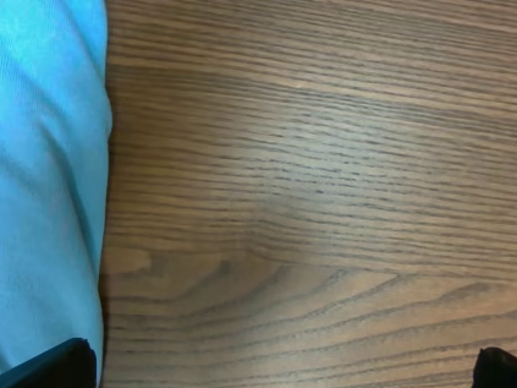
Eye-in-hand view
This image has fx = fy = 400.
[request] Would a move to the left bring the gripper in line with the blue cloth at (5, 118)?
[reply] Yes
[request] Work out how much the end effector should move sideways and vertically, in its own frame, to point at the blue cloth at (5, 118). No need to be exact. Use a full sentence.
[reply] Aligning the claw with the blue cloth at (5, 118) in the end effector's frame takes 12 cm left and 4 cm up.
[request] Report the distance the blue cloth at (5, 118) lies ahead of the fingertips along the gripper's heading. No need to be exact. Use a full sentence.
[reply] The axial distance from the jaws to the blue cloth at (5, 118) is 10 cm.
